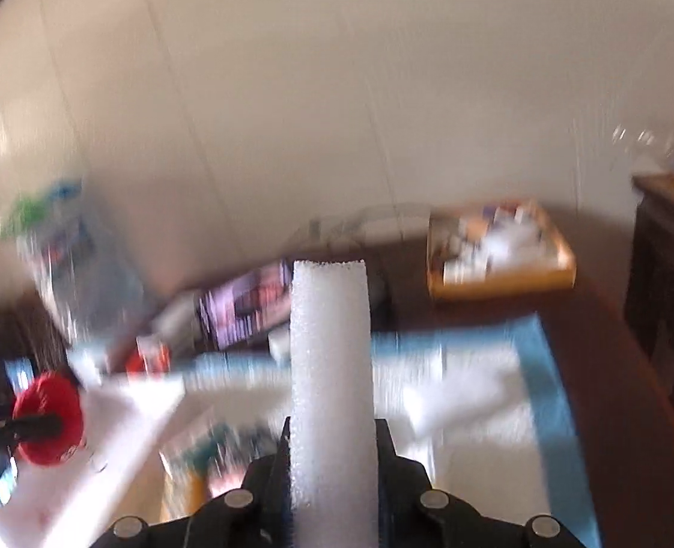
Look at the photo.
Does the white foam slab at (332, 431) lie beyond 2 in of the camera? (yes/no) Yes.
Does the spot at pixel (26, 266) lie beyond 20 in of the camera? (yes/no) Yes.
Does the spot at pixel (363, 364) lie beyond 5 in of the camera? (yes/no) No.
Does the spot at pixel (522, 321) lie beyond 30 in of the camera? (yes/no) No.
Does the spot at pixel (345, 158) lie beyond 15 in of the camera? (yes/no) Yes.
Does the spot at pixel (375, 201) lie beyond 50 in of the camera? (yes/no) No.
